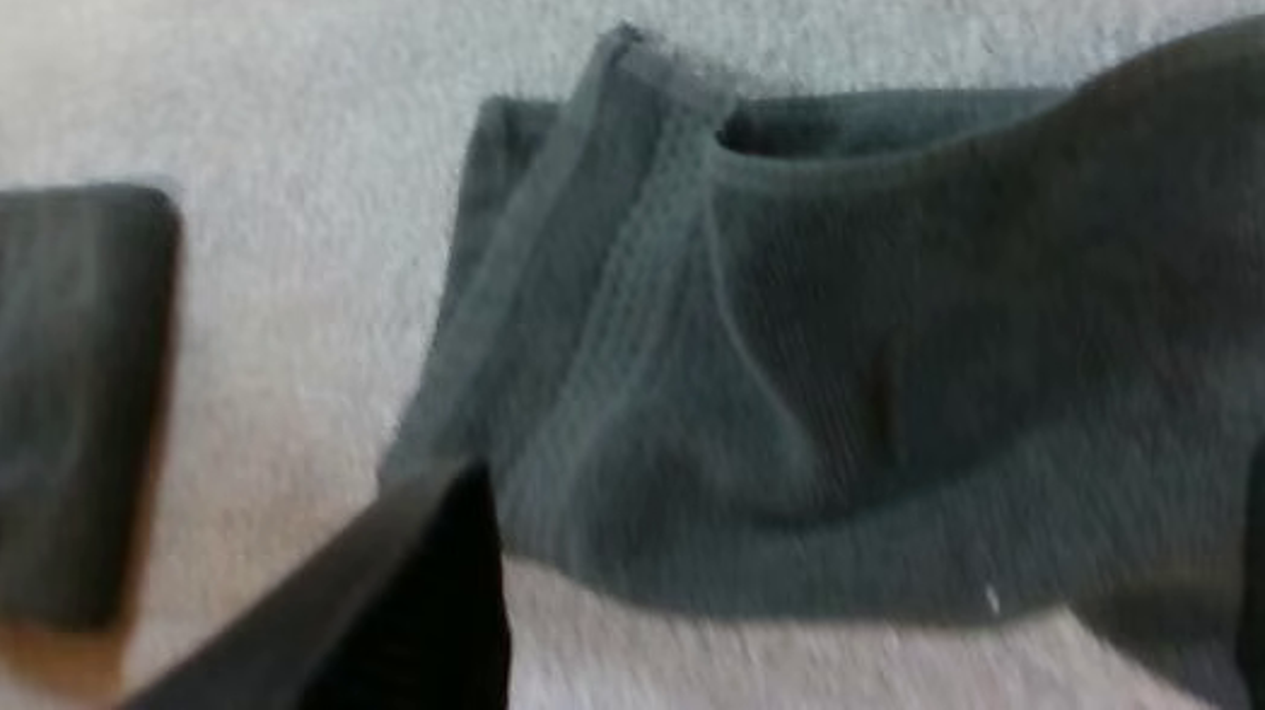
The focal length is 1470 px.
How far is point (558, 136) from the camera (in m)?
0.42
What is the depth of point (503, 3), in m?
0.47
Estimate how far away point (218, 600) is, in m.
0.48
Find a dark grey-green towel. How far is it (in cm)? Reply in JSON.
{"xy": [908, 358], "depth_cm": 33.5}
